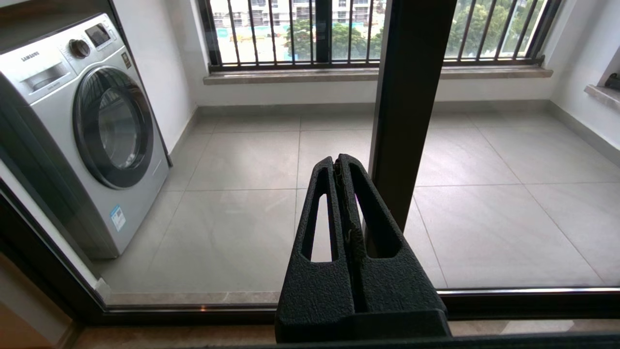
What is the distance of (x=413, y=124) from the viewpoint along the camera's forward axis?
574 mm

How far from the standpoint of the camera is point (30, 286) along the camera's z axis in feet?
2.984

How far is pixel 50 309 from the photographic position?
3.211 feet

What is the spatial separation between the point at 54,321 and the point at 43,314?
6.3 cm

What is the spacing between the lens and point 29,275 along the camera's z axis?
891 millimetres

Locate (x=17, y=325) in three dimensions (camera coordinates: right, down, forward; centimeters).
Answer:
(-84.5, 42.7, 89.1)

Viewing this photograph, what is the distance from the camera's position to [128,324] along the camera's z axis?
1.124 metres

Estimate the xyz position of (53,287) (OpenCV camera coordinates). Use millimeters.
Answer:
(-813, 350, 974)

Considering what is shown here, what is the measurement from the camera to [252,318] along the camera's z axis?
1088 millimetres

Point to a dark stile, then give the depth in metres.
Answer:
[411, 97], 0.539 metres

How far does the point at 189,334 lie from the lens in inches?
42.85

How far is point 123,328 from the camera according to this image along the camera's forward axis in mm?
1114
